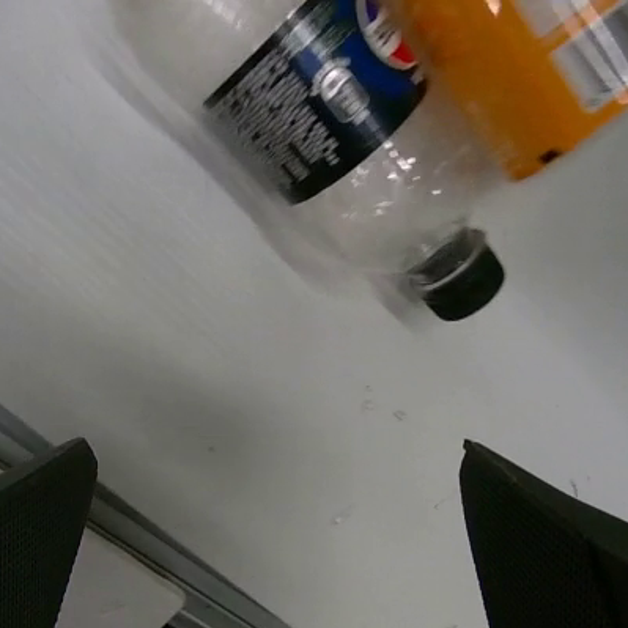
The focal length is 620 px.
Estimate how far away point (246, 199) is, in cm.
22.4
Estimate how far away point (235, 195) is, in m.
0.223
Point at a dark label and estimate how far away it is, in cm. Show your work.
Location: (334, 82)
Opposite edges: (272, 38), (377, 145)
Span in the image = sqrt((377 - 272)^2 + (145 - 38)^2) = 150 px
True span: about 3.9 cm
Distance = focal length * true span / span in the image = 620 * 3.9 / 150 = 16.1 cm
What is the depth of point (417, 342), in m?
0.255
